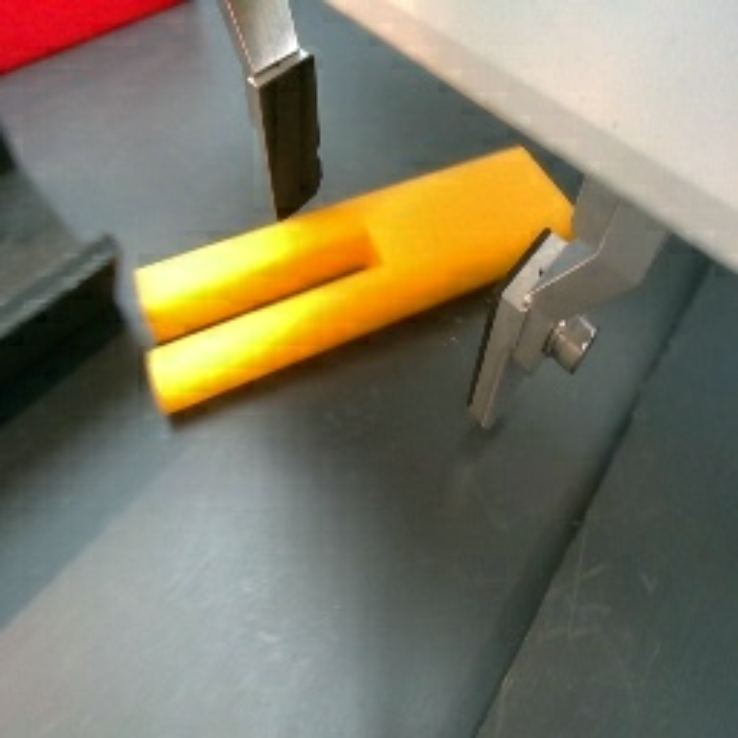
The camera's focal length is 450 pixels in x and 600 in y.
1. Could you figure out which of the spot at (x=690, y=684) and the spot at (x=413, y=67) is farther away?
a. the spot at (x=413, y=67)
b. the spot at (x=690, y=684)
a. the spot at (x=413, y=67)
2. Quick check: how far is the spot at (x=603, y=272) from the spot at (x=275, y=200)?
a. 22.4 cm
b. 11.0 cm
b. 11.0 cm
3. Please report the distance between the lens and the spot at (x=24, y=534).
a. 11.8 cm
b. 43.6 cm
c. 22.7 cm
a. 11.8 cm
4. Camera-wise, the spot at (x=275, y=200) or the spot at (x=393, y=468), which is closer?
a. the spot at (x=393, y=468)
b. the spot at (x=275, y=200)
a. the spot at (x=393, y=468)
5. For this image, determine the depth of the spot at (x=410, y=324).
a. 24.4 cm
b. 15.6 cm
b. 15.6 cm
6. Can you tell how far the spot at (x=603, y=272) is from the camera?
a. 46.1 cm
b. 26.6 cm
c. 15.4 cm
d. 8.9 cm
d. 8.9 cm
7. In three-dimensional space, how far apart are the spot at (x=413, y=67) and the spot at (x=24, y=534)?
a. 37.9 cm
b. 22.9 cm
b. 22.9 cm
